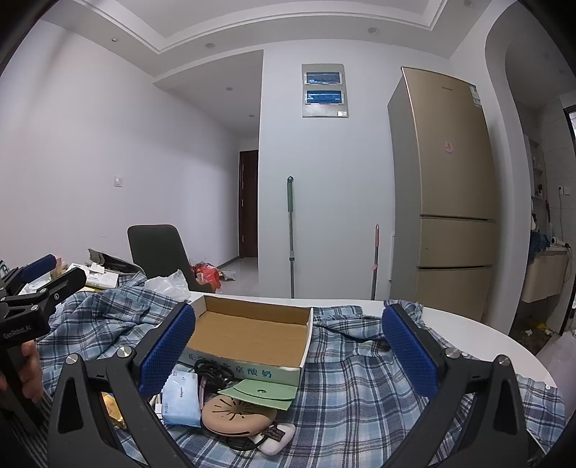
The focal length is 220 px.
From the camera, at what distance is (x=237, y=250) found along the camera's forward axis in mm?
4411

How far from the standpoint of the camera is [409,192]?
1.056 metres

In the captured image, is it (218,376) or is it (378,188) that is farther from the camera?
(378,188)

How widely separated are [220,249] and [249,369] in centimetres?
360.0

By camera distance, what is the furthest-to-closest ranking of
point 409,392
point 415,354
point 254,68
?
1. point 254,68
2. point 409,392
3. point 415,354

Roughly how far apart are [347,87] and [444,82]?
0.755 metres

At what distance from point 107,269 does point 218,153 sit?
3307 mm

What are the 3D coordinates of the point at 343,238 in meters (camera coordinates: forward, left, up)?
(1.458, -0.384, 0.011)

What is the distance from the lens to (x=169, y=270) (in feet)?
3.393

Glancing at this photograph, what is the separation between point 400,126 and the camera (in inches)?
42.25

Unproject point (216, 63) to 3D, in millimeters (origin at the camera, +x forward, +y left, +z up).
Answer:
(1552, 684, 1708)

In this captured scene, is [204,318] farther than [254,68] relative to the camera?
No

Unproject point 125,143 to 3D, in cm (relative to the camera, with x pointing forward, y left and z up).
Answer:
(150.6, 149.6, 89.8)

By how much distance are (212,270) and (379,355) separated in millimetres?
2454

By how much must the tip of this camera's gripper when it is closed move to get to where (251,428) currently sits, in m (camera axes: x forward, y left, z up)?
(0.020, 0.034, -0.140)

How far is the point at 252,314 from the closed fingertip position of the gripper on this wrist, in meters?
0.339

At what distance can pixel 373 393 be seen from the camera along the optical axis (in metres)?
0.224

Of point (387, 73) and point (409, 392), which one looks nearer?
point (409, 392)

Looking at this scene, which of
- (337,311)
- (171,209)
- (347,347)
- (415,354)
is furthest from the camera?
(171,209)

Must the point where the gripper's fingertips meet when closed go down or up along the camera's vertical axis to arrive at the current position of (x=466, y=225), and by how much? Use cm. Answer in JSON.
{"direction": "up", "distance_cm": 11.0}

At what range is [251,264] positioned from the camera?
3.951 metres

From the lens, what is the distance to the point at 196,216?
2.936 metres

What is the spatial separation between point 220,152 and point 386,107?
9.627 feet

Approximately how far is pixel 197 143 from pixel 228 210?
1453 mm

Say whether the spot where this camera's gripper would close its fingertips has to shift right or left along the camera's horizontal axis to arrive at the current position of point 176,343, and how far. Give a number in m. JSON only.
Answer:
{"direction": "left", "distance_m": 0.051}

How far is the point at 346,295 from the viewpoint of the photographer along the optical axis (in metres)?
1.487

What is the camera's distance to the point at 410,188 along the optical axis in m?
1.036
